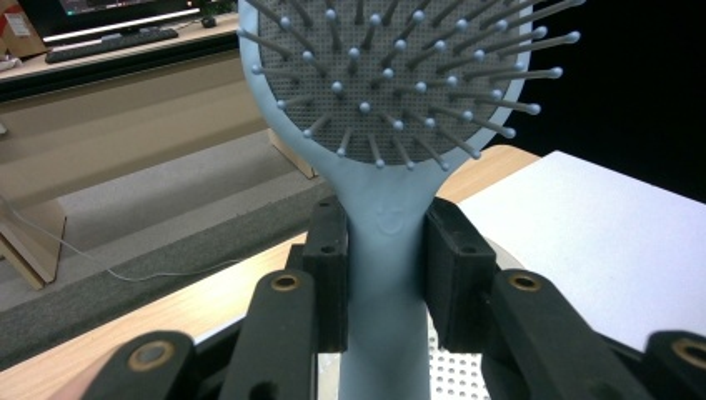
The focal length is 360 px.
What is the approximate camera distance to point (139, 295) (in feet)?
4.519

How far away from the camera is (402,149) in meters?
0.081

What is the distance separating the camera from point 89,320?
1.300 metres

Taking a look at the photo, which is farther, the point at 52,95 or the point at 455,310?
the point at 52,95

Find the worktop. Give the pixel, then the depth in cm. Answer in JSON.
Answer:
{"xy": [583, 242], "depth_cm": 38.8}

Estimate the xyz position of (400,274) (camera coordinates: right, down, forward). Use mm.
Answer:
(12, 19, 94)

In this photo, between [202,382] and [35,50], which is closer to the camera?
[202,382]

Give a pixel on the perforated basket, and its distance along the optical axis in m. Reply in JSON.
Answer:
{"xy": [453, 370], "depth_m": 0.287}

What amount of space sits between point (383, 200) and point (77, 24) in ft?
6.390

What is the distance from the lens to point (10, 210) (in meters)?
1.348

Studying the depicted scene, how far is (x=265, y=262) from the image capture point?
45.1cm

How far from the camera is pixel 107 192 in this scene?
2.071 m

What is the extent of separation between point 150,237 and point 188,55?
107.6 cm

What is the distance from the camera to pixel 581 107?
2.778 feet

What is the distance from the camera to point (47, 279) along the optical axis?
1.488 meters

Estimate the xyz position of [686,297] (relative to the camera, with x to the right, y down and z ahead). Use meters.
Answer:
(0.296, 0.086, 0.319)

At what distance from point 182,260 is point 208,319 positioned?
1.276m

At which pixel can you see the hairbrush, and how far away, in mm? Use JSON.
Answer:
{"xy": [392, 100], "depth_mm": 82}

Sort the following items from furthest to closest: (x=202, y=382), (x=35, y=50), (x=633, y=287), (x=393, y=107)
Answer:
(x=35, y=50) > (x=633, y=287) > (x=393, y=107) > (x=202, y=382)

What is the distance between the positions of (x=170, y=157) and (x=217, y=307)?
4.378ft
